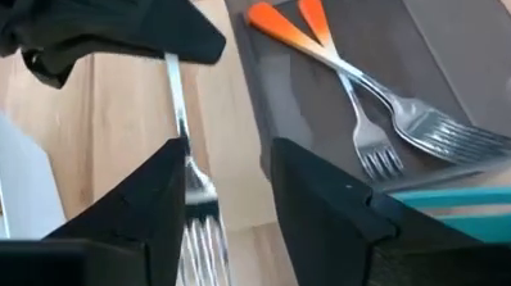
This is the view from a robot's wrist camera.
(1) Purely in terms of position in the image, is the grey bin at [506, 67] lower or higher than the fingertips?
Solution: Higher
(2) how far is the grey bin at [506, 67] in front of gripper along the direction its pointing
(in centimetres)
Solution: 16.1
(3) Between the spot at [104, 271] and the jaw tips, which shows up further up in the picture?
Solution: The jaw tips
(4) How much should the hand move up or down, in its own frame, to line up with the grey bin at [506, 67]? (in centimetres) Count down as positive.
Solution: 3.0
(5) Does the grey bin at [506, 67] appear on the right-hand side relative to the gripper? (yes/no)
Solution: Yes
